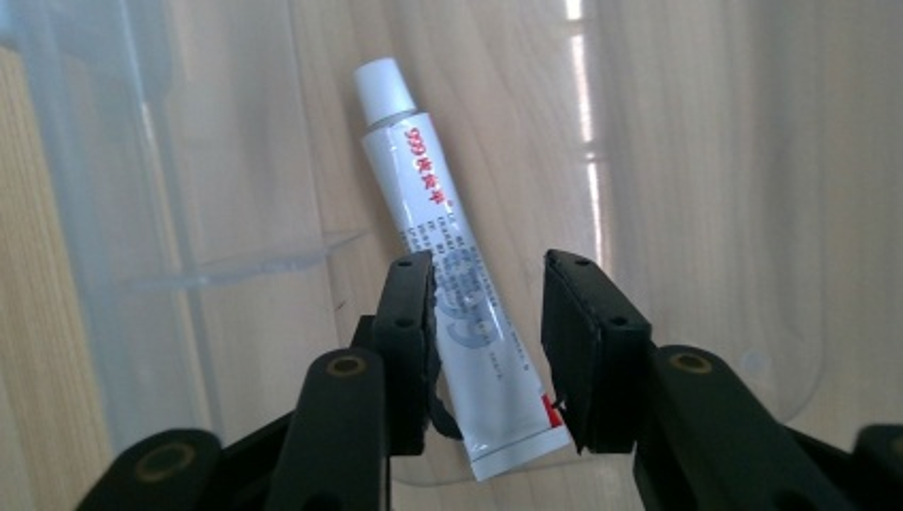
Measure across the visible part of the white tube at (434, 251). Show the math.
Actual size ≈ 13.1 cm
Endpoints: (358, 70), (523, 460)
Apparent size = √((523 − 358)² + (460 − 70)²) = 423 px
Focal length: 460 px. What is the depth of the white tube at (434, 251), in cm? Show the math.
Distance = focal length × actual size ÷ apparent size = 460 × 13.1 ÷ 423 = 14.2 cm
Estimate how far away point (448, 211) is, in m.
0.134
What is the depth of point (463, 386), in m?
0.145
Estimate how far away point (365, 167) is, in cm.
14.9
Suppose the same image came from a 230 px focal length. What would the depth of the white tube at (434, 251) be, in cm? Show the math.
Distance = focal length × actual size ÷ apparent size = 230 × 13.1 ÷ 423 = 7.1 cm
